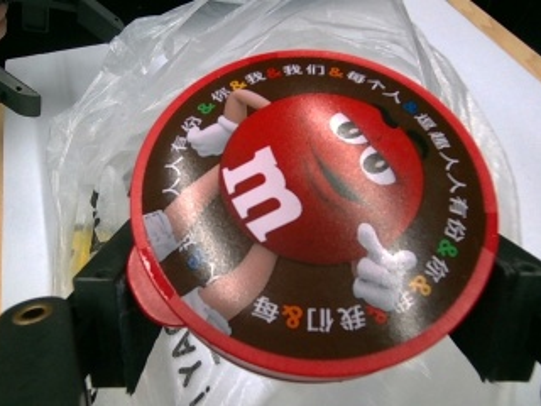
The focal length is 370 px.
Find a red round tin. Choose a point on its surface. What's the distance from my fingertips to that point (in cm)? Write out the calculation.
Where the fingertips would meet: pixel (293, 231), depth: about 11.2 cm
Red round tin: pixel (313, 203), depth: about 7.0 cm
Ahead = object depth - fingertip depth = 7.0 - 11.2 = -4.2 cm
Right of the fingertips: about 0.0 cm
Down from the fingertips: about -0.8 cm
Straight-line distance = sqrt(ahead^2 + right^2 + down^2) = sqrt((-4.2)^2 + 0.0^2 + (-0.8)^2) = 4.3 cm
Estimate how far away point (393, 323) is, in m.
0.061
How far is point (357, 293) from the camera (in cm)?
6.3
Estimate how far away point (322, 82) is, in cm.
8.2
